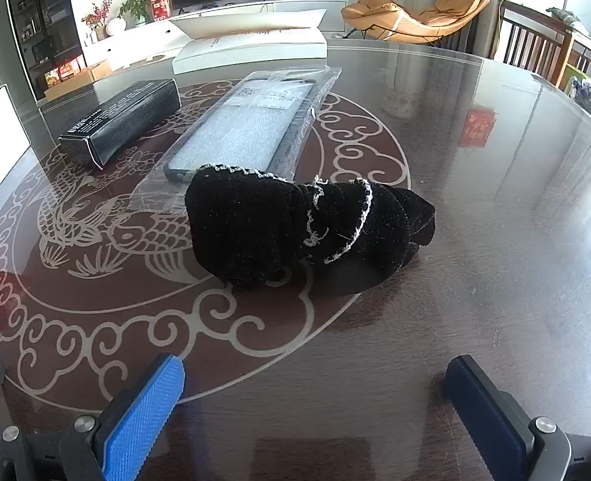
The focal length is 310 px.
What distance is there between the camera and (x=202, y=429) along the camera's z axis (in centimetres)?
9.7

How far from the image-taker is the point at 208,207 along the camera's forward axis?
11.1 centimetres

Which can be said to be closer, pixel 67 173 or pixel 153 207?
pixel 153 207

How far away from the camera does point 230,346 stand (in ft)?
0.391

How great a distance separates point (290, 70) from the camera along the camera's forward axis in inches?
10.98

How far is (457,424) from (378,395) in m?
0.035

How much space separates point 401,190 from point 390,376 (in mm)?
76

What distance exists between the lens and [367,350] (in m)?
0.116

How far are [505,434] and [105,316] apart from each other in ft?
0.549

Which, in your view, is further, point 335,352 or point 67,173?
point 67,173

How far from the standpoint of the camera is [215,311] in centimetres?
13.0

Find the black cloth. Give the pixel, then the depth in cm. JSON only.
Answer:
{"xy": [302, 228], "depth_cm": 11.1}

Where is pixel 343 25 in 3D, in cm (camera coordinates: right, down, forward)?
(37.9, -185.1, 217.5)

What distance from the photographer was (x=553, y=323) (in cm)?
11.4

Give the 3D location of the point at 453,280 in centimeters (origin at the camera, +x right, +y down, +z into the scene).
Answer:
(7.6, 1.8, 13.5)

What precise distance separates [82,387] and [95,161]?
0.169m

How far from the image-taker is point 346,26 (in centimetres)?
217.8

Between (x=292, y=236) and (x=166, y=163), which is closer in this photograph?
(x=292, y=236)
